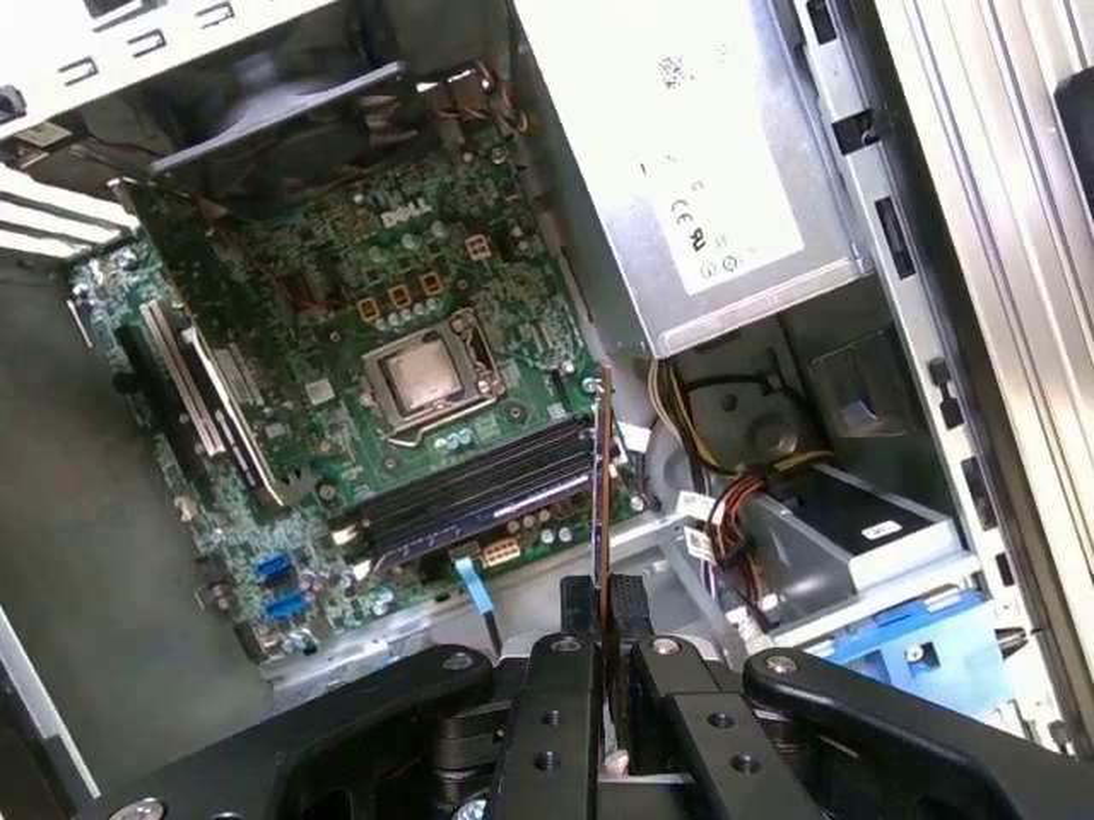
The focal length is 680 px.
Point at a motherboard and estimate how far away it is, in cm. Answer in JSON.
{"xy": [354, 374], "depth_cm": 37.0}
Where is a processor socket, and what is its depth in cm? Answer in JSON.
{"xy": [435, 374], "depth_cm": 36.7}
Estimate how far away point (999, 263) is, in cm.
21.2
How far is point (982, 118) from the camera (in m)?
0.205
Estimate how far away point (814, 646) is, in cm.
23.6
